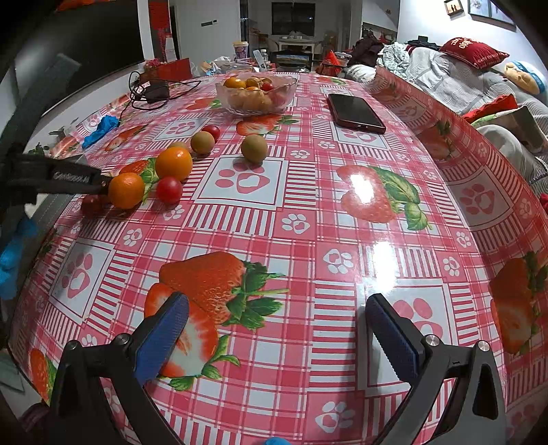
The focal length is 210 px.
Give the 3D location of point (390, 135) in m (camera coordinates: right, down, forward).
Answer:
(0.163, -0.141, 0.247)

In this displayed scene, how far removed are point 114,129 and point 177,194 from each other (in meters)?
0.362

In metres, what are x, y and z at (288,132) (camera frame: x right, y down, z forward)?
(0.014, -0.123, 0.235)

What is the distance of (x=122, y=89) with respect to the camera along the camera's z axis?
1568 millimetres

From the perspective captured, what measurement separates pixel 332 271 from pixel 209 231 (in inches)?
3.39

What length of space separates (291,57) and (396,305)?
41.54 inches

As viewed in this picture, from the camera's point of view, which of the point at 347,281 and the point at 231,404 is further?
the point at 347,281

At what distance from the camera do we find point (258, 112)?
0.260 metres

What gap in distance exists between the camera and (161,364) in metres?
0.069

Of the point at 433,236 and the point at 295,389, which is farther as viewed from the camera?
the point at 433,236

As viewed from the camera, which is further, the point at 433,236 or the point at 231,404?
the point at 433,236

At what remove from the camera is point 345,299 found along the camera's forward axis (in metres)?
0.113

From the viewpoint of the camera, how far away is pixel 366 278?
0.120 metres

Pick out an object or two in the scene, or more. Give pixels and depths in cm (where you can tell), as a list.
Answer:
- red case [356, 112]: 27.1 cm
- red embroidered cushion [478, 50]

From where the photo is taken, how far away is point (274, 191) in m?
0.167

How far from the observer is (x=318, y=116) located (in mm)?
272

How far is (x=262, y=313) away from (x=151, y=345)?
0.060 m

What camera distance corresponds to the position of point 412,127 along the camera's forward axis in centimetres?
26.2
